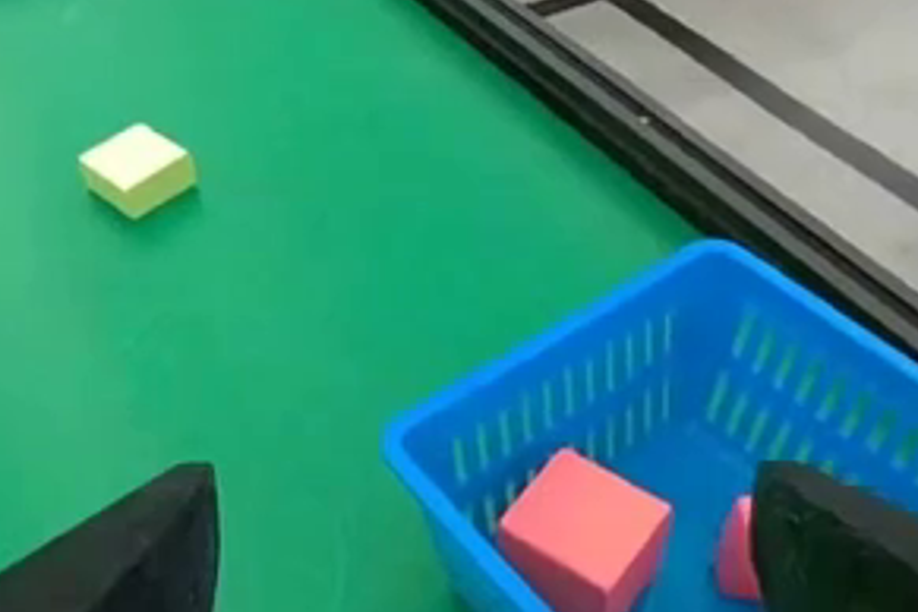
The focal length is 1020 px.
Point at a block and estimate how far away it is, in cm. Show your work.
Pixel: (137, 168)
Opposite edges: (96, 195), (177, 146)
Size in pixels = √((177 - 96)² + (195 - 146)²) = 95 px
Real size ≈ 3.4 cm
Distance = focal length × real size / size in pixels = 1020 × 3.4 / 95 = 36.5 cm
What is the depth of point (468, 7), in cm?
43.6
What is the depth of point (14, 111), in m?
0.425
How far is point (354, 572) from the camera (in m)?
0.268
